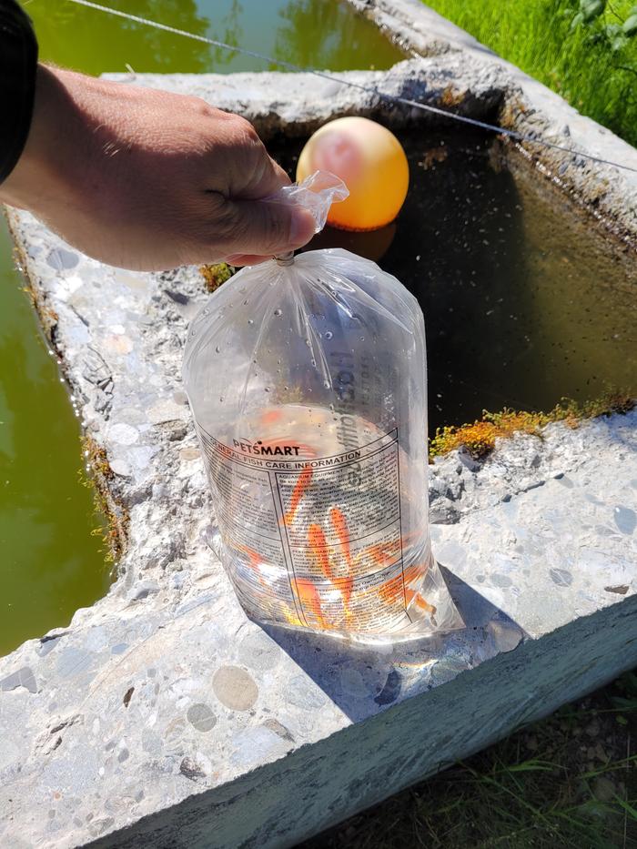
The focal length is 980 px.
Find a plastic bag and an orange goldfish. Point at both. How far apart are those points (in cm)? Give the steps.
Plastic bag: pixel (318, 442), depth ≈ 54.9 cm
Orange goldfish: pixel (347, 553), depth ≈ 53.2 cm
Offset in the image plane ≈ 6.2 cm
Depth offset = 54.9 - 53.2 = 1.7 cm
Total distance = √(offset in the image plane² + depth offset²) = √(6.2² + 1.7²) = 6.4 cm
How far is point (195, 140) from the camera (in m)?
0.447
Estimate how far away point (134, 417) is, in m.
0.758
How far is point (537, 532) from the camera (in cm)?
62.7
